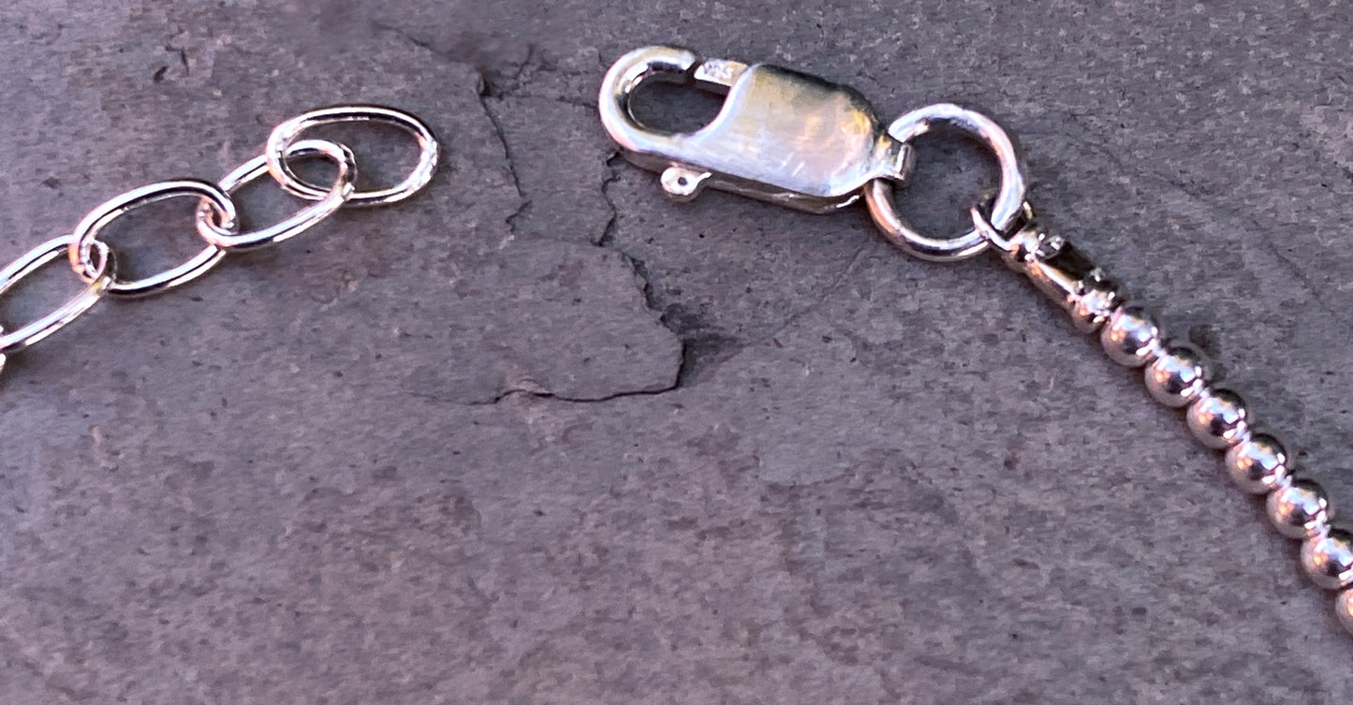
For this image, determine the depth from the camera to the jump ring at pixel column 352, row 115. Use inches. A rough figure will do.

2 inches

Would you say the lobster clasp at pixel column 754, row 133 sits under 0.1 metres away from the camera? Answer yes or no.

yes

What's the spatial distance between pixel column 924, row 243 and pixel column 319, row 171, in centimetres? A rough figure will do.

2 centimetres

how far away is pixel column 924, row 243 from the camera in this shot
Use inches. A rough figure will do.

2 inches

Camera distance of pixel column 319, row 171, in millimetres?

57 millimetres

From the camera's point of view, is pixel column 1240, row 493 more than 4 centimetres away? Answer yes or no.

yes

